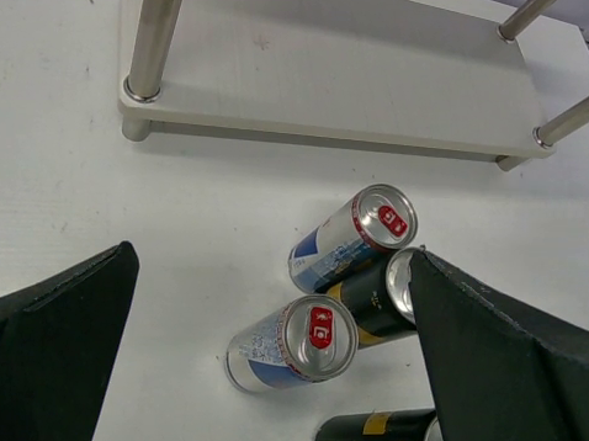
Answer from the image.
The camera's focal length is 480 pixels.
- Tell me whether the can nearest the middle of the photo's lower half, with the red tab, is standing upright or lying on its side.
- It is standing upright.
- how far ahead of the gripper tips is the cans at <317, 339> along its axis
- 4 cm.
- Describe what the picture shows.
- Two dark gripper fingers reach over a white surface with silver-and-blue cans with red tabs and black-and-yellow cans, near a pale shelf board with metal posts.
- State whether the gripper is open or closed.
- The gripper is open.
